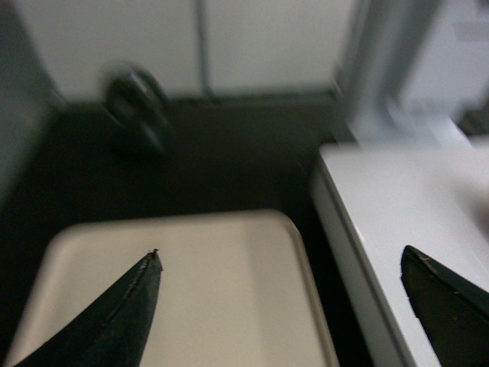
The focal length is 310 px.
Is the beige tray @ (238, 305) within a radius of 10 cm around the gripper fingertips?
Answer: No
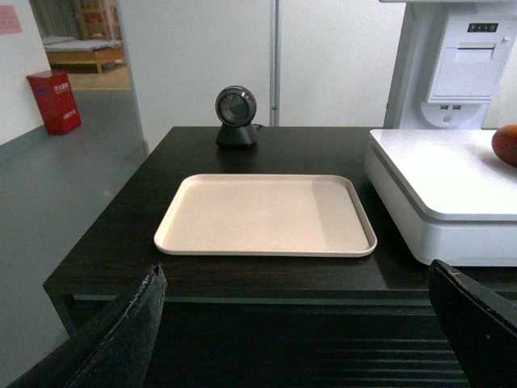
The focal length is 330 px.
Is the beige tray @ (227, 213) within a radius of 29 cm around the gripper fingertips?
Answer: No
